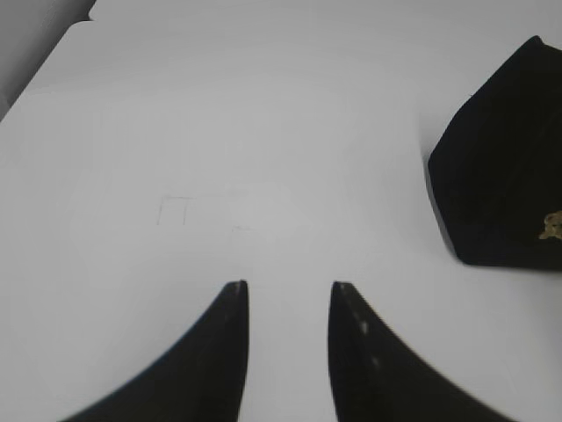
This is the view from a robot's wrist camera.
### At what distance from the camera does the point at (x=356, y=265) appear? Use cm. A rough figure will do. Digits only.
43

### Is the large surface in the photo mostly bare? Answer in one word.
Yes

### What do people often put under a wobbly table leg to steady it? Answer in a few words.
A folded piece of paper

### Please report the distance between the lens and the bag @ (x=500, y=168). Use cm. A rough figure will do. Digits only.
38

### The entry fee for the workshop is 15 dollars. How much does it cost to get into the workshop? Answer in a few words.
15 dollars

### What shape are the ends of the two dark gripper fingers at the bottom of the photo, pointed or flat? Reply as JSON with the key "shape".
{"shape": "flat"}

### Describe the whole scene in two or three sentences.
A pale, mostly empty surface fills the view, with a few faint marks near its middle. A black object with a small gold-coloured detail is partly visible at the right edge. Two dark gripper fingers reach in from the bottom.

